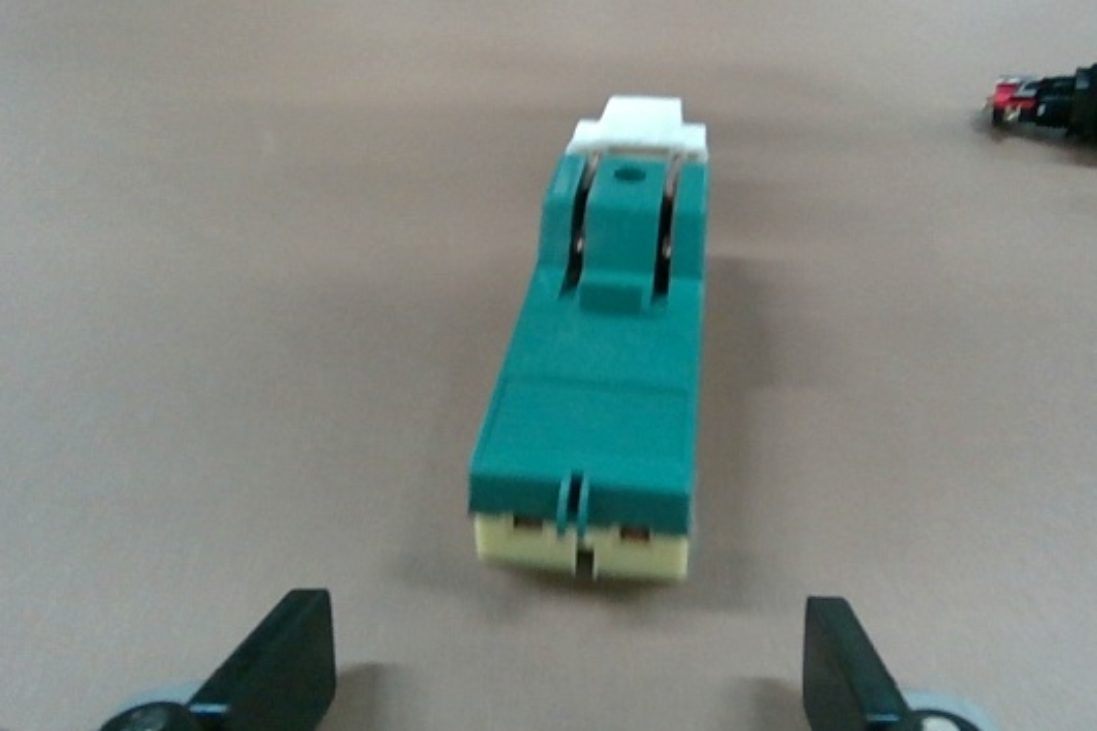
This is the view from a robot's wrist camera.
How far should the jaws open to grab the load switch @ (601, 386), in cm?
4.2 cm.
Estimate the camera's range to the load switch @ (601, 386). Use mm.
171 mm.
